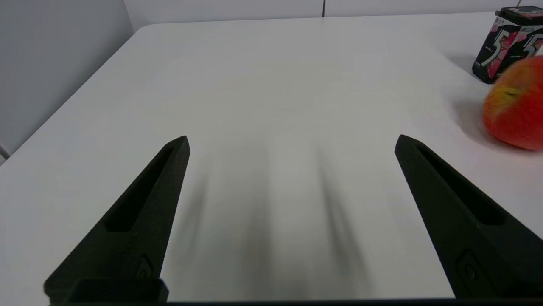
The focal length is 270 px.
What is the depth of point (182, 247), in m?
0.200
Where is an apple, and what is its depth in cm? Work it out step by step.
Position in the image: (515, 103)
Edge pixels: (512, 64), (512, 145)
Span in pixels = 145 - 64 = 81 px
Real span ≈ 7.7 cm
Distance = focal length · real span / span in pixels = 270 · 7.7 / 81 = 25.7 cm
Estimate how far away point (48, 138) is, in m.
0.301
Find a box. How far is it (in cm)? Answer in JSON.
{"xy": [506, 44], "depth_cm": 32.8}
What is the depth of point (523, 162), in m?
0.250
